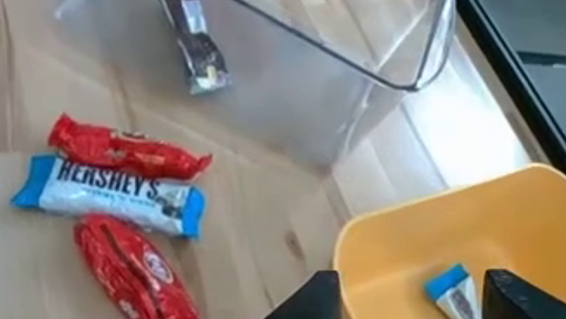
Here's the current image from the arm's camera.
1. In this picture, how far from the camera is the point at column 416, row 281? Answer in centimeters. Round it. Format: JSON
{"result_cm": 35}
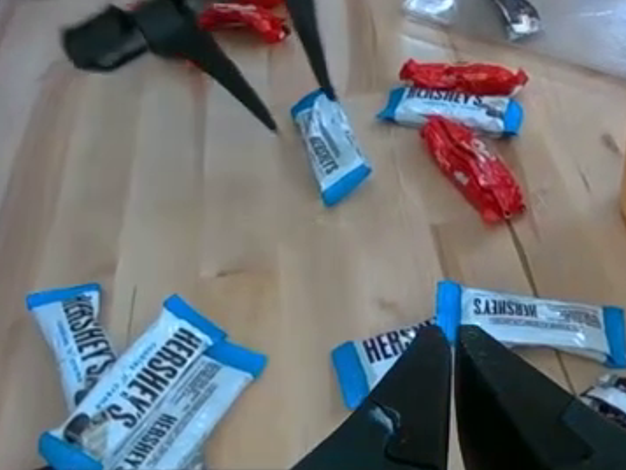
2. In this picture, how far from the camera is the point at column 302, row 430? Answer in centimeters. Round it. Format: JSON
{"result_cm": 26}
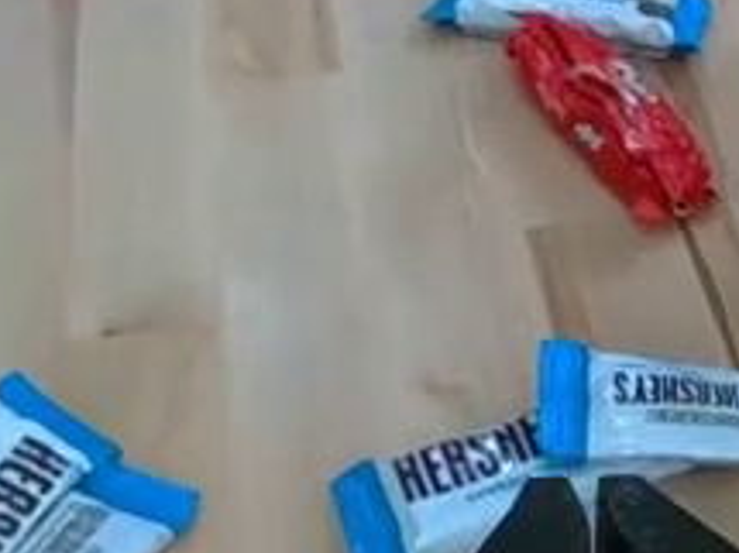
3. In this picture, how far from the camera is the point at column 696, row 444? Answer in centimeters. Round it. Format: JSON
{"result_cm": 25}
